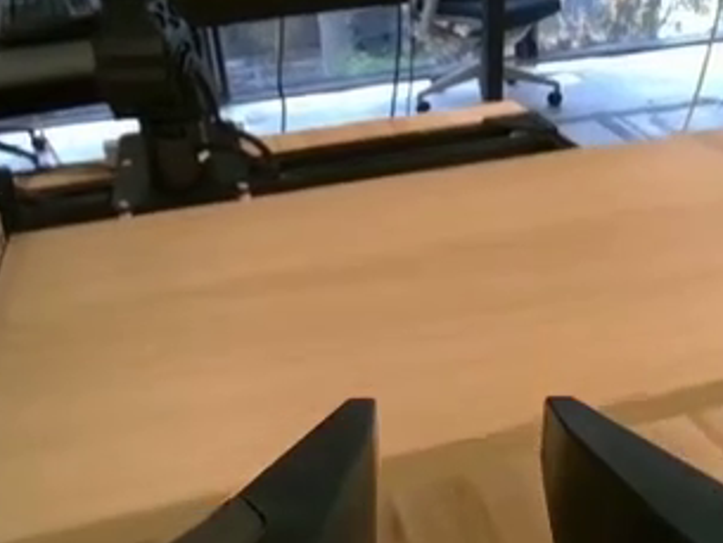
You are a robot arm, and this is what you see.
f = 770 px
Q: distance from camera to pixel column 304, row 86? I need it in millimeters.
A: 3593 mm
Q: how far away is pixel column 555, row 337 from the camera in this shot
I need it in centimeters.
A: 26.0 cm
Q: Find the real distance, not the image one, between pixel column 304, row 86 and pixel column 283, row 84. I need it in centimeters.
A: 10.0 cm
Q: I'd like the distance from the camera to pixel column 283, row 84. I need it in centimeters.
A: 356.0 cm
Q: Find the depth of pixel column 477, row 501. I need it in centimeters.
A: 39.2 cm
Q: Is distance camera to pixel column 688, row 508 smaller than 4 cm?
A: nope
